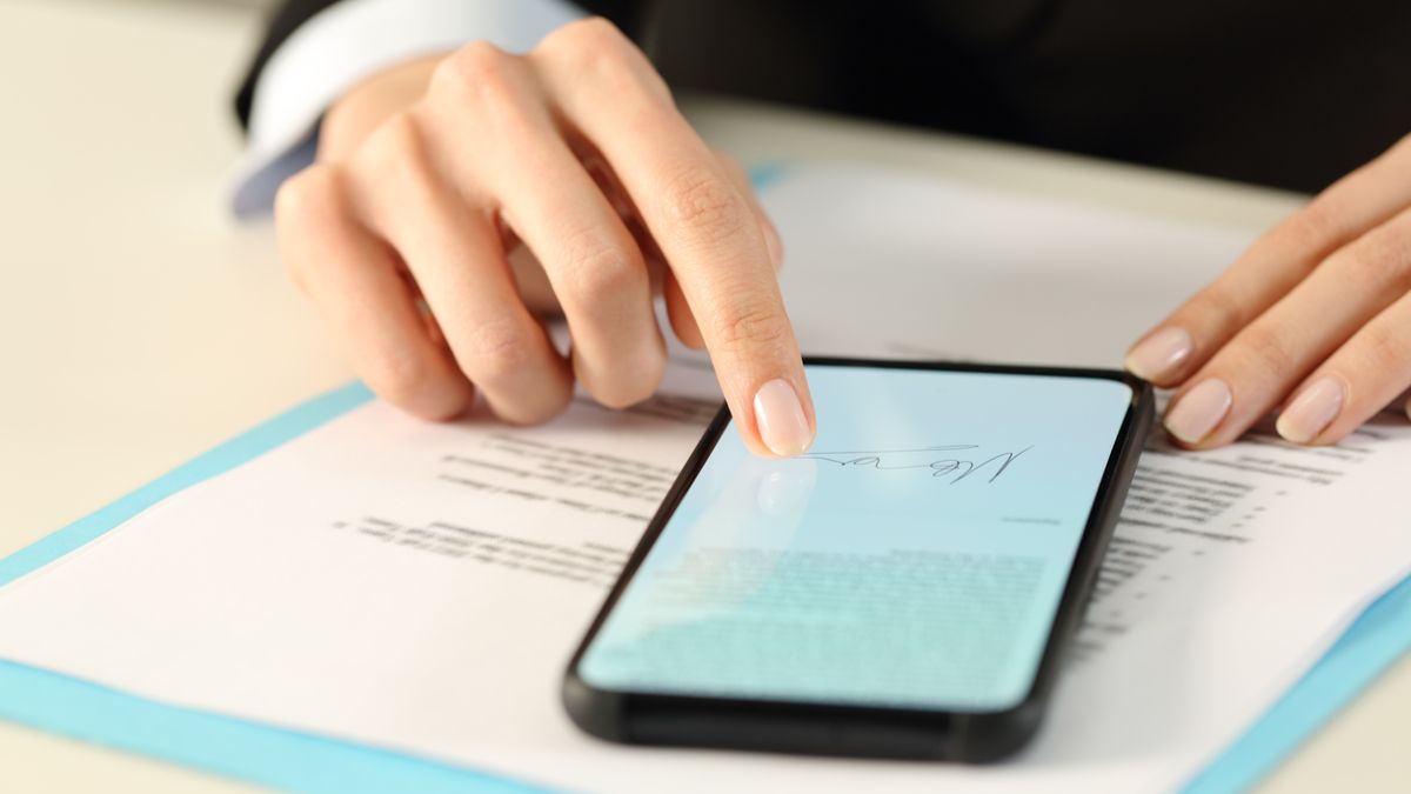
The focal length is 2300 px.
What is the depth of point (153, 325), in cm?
57.0
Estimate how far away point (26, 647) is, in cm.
42.2
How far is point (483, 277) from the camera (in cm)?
49.7
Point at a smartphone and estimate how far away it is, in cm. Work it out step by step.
Position in the image: (873, 567)
Opposite edges: (572, 715), (1148, 431)
Size in the image = √((1148 - 572)² + (715 - 431)²) = 642 px
Actual size ≈ 11.3 cm
Distance from the camera = focal length · actual size / size in the image = 2300 · 11.3 / 642 = 40.5 cm
